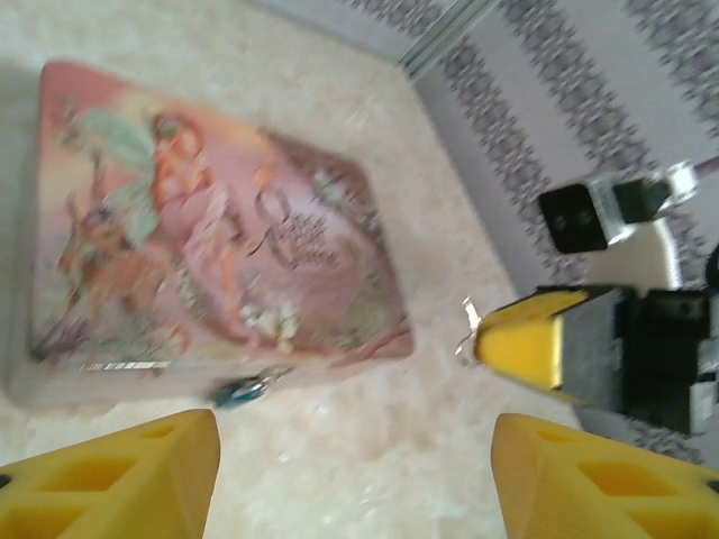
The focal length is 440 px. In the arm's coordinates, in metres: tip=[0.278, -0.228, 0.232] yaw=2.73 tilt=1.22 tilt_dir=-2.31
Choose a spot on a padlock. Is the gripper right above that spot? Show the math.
Padlock: at (242, 390)
Spot straight below the gripper: (76, 527)
Offset right in the picture ≈ 0.055 m
Offset up in the picture ≈ 0.075 m
Picture right, in the arm's axes = (cos(yaw), sin(yaw)) = (cos(2.73), sin(2.73)) = (-0.916, 0.400)
Picture up, in the arm's axes = (-sin(yaw), cos(yaw)) = (-0.400, -0.916)
Move = offset right × picture right + offset up × picture up = 0.055 × (-0.916, 0.400) + 0.075 × (-0.400, -0.916) = (-0.080, -0.047) m
Target = tip + move = (0.278, -0.228) + (-0.080, -0.047) = (0.198, -0.275) m
Length of the move = √((-0.080)² + (-0.047)²) = 0.093 m
Lined up (within 0.02 m)? 0.093 ≥ 0.02, so no
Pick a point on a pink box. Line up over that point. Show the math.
Pink box: at (214, 224)
Spot straight below the gripper: (76, 527)
Offset right in the picture ≈ 0.000 m
Offset up in the picture ≈ 0.150 m
Picture right, in the arm's axes = (cos(yaw), sin(yaw)) = (cos(2.73), sin(2.73)) = (-0.916, 0.400)
Picture up, in the arm's axes = (-sin(yaw), cos(yaw)) = (-0.400, -0.916)
Move = offset right × picture right + offset up × picture up = 0.000 × (-0.916, 0.400) + 0.150 × (-0.400, -0.916) = (-0.060, -0.137) m
Target = tip + move = (0.278, -0.228) + (-0.060, -0.137) = (0.218, -0.365) m
Length of the move = √((-0.060)² + (-0.137)²) = 0.150 m
Lined up before moving (within 0.02 m)? 0.150 ≥ 0.02, so no
